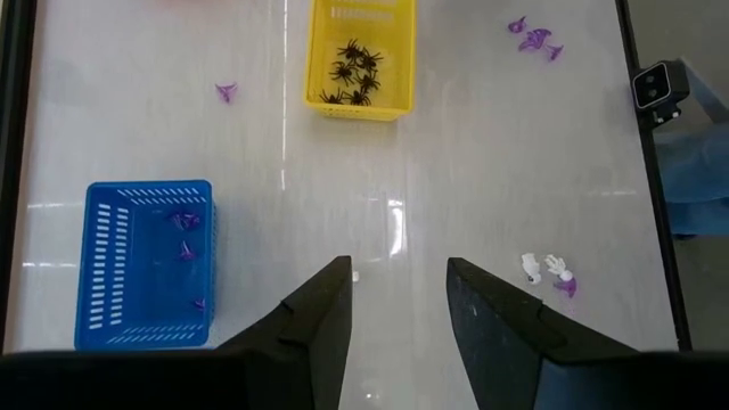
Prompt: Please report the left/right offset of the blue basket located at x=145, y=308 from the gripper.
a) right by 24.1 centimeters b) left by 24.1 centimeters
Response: b

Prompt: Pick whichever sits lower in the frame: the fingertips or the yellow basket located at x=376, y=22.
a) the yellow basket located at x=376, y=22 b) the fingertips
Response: b

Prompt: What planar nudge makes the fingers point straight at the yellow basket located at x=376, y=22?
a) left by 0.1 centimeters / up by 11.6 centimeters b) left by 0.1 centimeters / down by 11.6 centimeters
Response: a

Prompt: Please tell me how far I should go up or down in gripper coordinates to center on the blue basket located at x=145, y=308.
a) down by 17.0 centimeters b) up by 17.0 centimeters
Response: a

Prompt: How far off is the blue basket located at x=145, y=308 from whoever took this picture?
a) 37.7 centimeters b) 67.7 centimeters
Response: a

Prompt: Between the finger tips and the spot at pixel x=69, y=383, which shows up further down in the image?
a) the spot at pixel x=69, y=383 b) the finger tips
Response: a

